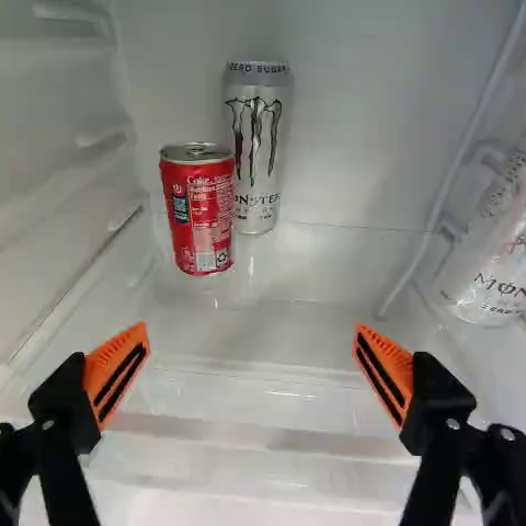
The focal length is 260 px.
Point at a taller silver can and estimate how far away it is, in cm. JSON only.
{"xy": [255, 148], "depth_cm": 23.1}
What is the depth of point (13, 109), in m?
0.163
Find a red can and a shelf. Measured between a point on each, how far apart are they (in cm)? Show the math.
Red can: at (199, 208), depth ≈ 19.4 cm
Shelf: at (271, 329), depth ≈ 39.9 cm
Offset across the image ≈ 15.0 cm
Depth offset = 39.9 - 19.4 = 20.5 cm
Distance = √(offset across the image² + depth offset²) = √(15.0² + 20.5²) = 25.4 cm
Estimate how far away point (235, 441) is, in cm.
14.2
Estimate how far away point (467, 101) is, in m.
0.250
